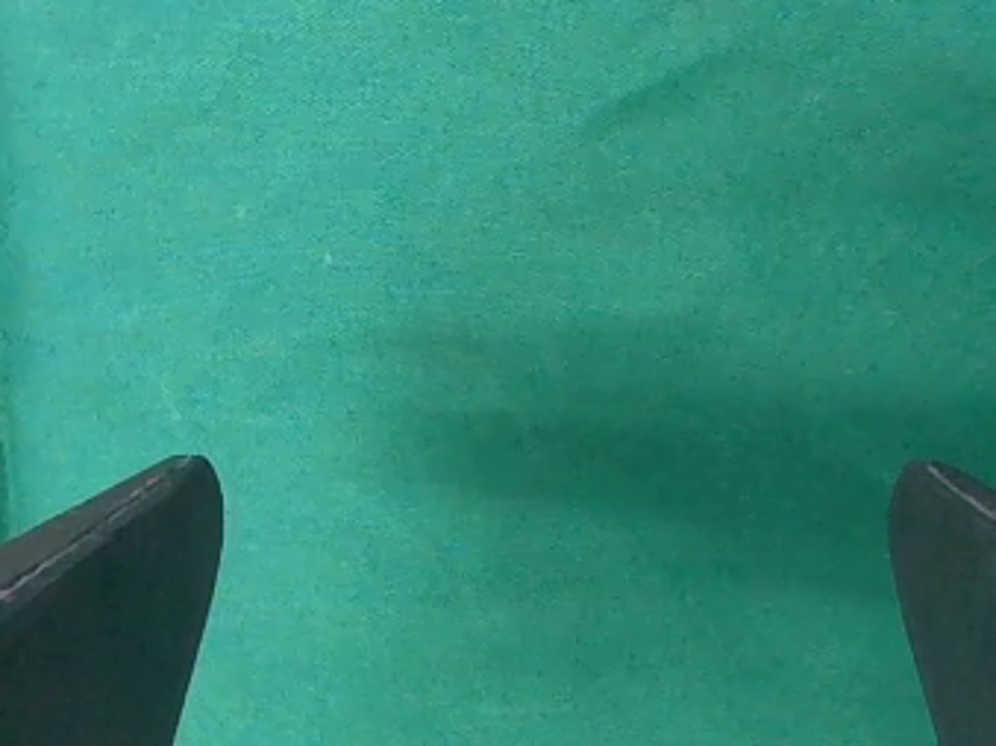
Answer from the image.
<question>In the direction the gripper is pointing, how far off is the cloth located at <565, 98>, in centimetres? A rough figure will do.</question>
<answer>6 cm forward.</answer>
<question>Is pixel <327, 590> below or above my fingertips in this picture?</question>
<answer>Below.</answer>
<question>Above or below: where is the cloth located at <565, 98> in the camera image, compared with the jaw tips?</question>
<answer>Above.</answer>
